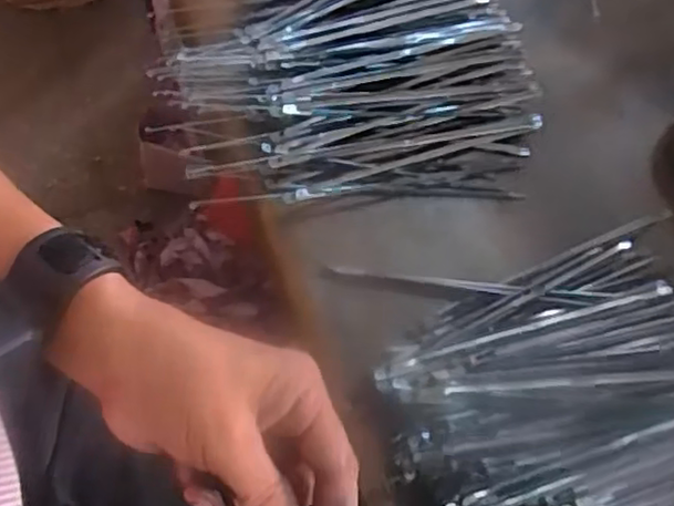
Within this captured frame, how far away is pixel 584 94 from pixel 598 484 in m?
0.28

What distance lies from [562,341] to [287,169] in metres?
0.19

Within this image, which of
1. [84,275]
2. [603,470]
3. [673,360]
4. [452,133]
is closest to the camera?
[84,275]

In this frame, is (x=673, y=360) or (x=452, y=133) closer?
(x=673, y=360)

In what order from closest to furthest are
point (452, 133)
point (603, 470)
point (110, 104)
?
1. point (603, 470)
2. point (452, 133)
3. point (110, 104)

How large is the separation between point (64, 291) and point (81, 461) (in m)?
0.13

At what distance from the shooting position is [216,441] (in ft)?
0.92

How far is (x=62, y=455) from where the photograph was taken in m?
0.38

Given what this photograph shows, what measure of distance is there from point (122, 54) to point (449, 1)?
2.681 ft

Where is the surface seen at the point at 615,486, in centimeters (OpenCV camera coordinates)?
(13.4, 11.6, 41.5)

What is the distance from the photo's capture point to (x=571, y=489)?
41.1 cm

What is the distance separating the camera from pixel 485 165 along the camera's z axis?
0.51m

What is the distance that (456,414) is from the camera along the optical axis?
0.42 metres

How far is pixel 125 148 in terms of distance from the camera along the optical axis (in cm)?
116.1

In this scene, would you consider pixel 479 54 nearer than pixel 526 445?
No

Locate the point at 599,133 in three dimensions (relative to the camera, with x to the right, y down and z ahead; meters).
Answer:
(0.177, -0.087, 0.546)

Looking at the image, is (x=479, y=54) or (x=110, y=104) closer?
(x=479, y=54)

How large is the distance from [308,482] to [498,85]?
0.32 metres

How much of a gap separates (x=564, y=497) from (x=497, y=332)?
9.0 cm

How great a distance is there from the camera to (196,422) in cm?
28.1

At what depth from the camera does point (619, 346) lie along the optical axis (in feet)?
1.51

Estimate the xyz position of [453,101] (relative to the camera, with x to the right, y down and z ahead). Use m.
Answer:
(0.075, -0.107, 0.512)

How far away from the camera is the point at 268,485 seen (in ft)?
0.96
